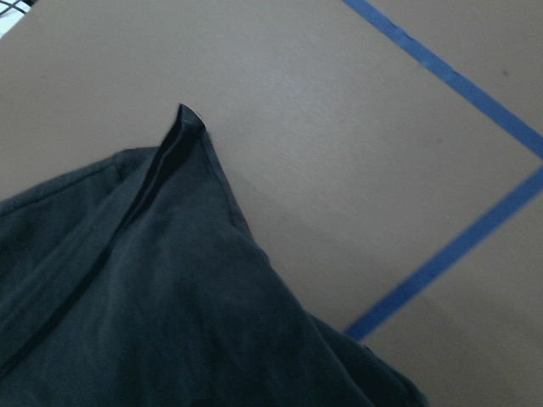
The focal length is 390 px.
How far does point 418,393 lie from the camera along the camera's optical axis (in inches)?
7.67

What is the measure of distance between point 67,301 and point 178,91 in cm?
16.6

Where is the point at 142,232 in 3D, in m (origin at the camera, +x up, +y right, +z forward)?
(-0.019, -0.082, 0.249)

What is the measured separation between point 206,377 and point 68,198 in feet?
0.547

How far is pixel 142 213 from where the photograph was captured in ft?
0.855

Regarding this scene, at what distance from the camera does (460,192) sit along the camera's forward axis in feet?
0.715

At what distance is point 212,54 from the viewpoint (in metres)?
0.290

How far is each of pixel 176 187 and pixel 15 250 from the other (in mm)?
140

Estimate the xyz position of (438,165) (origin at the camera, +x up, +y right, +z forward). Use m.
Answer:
(0.021, 0.095, 0.225)

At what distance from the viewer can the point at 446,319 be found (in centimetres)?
20.4

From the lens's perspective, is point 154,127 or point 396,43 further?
point 154,127

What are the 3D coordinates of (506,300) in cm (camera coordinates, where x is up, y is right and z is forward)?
(-5.0, 11.9, 19.9)

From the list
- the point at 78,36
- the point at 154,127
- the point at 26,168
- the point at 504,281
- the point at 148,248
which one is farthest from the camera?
the point at 78,36

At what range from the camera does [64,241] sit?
11.01 inches

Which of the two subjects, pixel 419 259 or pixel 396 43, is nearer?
pixel 419 259

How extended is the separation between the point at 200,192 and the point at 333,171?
0.087m

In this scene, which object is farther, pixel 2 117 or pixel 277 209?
pixel 2 117

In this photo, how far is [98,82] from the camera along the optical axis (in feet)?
1.033

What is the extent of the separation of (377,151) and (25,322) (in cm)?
26.4

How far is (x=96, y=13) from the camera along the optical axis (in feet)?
1.103

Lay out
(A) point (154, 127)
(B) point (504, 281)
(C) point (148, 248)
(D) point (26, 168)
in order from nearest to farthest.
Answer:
1. (B) point (504, 281)
2. (C) point (148, 248)
3. (A) point (154, 127)
4. (D) point (26, 168)

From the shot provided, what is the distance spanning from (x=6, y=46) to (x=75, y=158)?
0.155m

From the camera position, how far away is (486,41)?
0.235 m
